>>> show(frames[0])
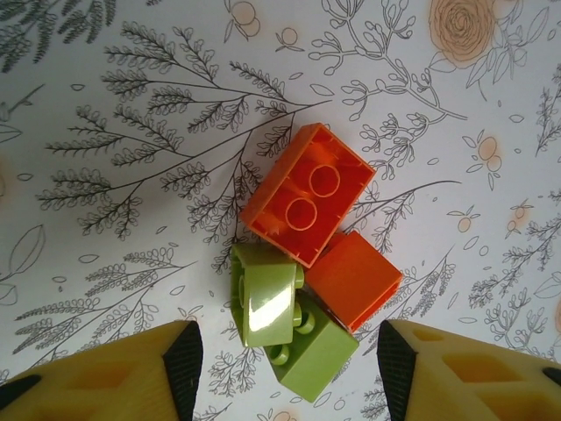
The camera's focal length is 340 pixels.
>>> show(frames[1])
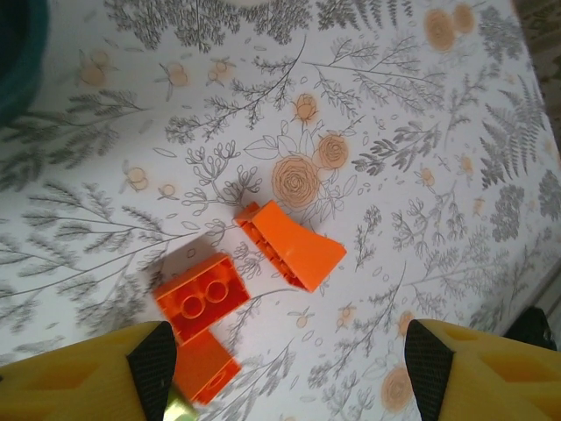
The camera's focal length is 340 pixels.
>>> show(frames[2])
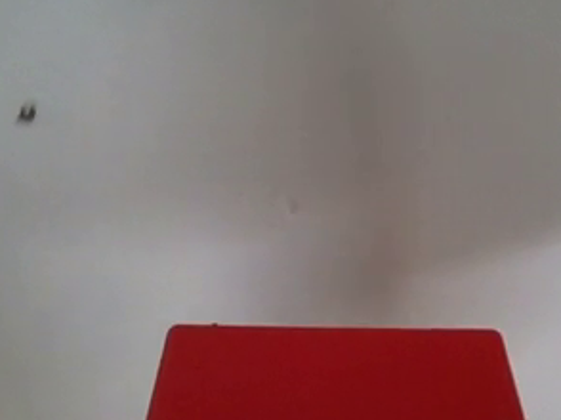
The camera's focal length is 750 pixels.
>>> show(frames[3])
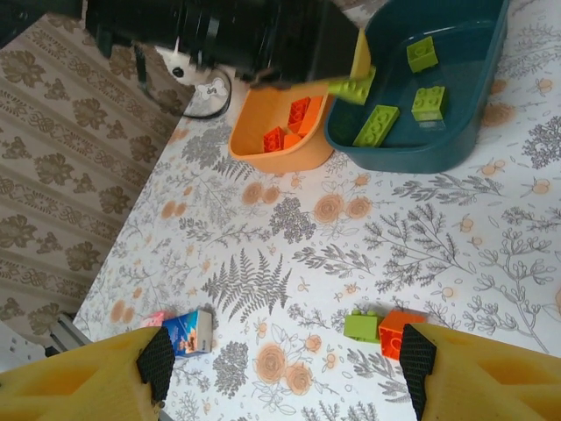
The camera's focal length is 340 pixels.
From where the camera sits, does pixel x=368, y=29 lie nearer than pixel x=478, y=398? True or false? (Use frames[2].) false
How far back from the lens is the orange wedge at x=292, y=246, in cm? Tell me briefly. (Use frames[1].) Maybe 21.2 centimetres.
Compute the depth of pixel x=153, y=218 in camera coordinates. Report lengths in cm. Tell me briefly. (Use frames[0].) Approximately 13.8 centimetres.
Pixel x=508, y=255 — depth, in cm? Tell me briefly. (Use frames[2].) Roughly 12.7 centimetres.
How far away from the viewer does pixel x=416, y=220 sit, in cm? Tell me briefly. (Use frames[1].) Roughly 30.5 centimetres.
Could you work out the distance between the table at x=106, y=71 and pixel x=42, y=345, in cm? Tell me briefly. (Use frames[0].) Around 10.9 centimetres, point to point.
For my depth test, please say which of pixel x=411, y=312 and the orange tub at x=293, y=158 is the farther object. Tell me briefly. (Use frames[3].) The orange tub at x=293, y=158, by depth.
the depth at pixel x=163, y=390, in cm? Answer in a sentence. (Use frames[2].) I'd estimate 6.4 centimetres.
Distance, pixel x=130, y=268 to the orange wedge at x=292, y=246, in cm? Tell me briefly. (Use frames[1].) Just about 9.8 centimetres.
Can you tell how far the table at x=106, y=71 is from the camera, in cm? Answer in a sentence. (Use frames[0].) It's about 12.4 centimetres away.
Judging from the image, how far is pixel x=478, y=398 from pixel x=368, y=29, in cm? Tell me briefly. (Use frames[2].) About 7.9 centimetres, straight-line.
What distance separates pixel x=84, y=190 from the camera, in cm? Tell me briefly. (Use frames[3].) About 74.3 centimetres from the camera.
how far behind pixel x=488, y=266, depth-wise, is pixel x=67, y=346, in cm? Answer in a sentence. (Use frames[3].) The gap is 35.6 centimetres.
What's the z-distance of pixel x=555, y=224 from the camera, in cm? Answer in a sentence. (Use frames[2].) It's about 12.6 centimetres away.
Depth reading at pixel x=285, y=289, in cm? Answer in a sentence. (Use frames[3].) Its depth is about 41.6 centimetres.
